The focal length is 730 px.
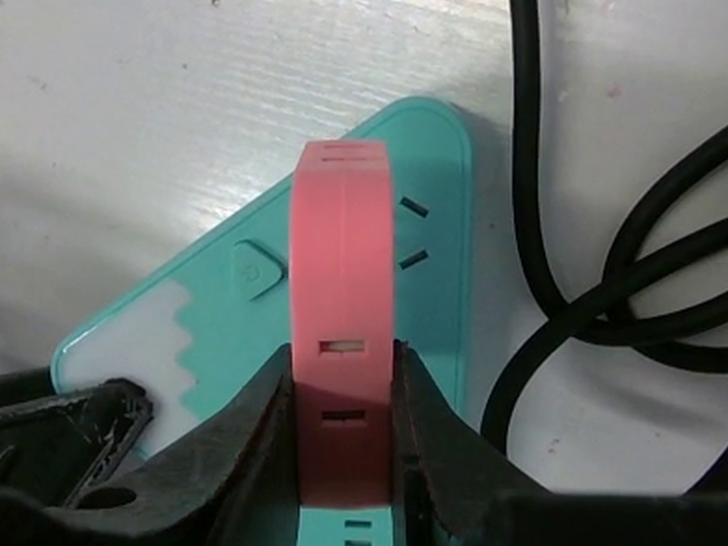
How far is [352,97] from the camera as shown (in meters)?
0.218

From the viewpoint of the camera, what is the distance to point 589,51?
192 millimetres

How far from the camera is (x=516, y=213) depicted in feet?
0.643

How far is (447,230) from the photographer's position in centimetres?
18.8

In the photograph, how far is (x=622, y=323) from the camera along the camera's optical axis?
0.192 meters

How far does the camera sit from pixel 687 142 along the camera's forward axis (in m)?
0.188

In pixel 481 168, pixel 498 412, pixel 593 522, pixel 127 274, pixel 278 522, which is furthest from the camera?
pixel 127 274

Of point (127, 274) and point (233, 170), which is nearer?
point (233, 170)

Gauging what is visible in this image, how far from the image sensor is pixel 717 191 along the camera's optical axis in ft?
0.616

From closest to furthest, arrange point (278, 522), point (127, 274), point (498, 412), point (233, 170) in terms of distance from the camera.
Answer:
point (278, 522)
point (498, 412)
point (233, 170)
point (127, 274)

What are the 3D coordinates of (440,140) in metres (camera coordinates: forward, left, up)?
(0.185, -0.019, 0.033)

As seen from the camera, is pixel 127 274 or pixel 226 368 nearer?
pixel 226 368

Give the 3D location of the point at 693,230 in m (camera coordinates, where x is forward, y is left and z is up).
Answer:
(0.192, -0.087, 0.011)

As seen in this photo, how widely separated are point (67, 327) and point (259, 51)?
13.0 centimetres

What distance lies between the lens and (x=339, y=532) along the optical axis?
0.678ft

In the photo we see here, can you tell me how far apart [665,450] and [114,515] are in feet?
0.587

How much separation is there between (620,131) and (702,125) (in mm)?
20

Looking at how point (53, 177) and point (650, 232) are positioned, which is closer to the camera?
point (650, 232)

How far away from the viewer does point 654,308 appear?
0.654ft

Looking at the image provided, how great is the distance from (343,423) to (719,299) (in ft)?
0.340

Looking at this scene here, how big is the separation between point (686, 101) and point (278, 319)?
0.395 ft

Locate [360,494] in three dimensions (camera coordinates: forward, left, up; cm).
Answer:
(13.8, 0.1, -4.2)

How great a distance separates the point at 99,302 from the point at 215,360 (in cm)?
9.1
